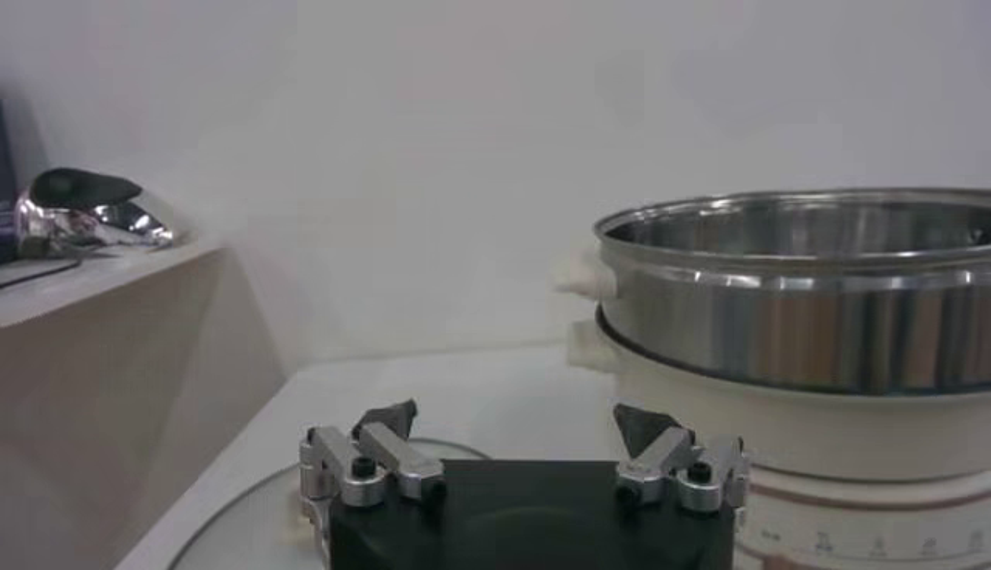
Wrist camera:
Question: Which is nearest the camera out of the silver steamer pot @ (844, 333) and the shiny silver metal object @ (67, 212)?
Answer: silver steamer pot

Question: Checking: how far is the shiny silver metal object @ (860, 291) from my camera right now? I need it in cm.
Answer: 24.9

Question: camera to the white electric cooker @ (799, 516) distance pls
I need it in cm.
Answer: 29.4

